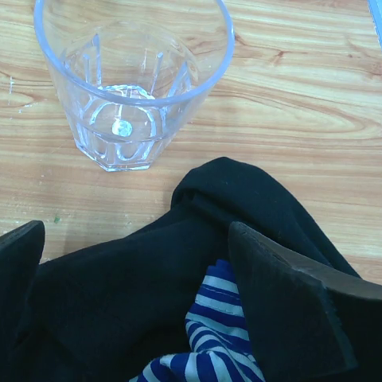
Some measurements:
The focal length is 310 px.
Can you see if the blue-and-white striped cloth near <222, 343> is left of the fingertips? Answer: no
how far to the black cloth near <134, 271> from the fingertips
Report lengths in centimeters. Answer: Roughly 1.9 centimeters.
